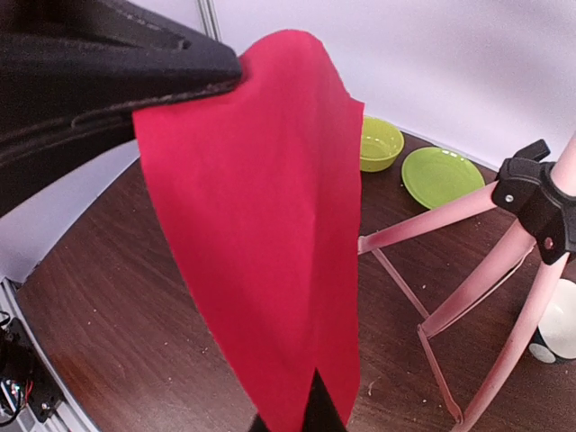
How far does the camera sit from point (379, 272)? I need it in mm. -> 398 mm
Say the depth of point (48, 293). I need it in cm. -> 40.5 cm
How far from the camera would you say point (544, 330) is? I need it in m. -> 0.258 m
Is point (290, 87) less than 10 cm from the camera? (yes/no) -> yes
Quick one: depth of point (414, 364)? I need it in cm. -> 31.9 cm
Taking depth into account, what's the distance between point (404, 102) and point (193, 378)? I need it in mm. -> 583 mm
